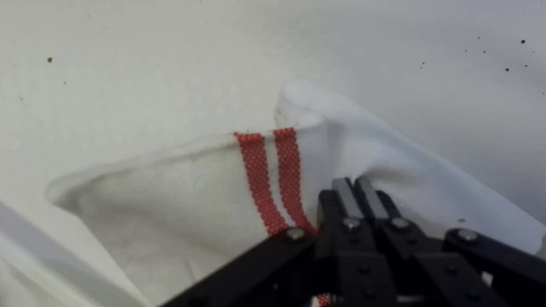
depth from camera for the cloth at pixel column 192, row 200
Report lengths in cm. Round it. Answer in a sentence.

That's 17 cm.

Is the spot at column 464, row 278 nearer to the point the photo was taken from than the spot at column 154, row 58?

yes

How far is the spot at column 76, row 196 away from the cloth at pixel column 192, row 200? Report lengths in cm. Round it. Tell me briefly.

Around 5 cm.

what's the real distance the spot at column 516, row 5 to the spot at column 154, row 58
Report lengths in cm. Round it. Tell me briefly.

roughly 24 cm

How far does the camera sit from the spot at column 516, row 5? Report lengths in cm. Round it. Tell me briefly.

Around 24 cm.

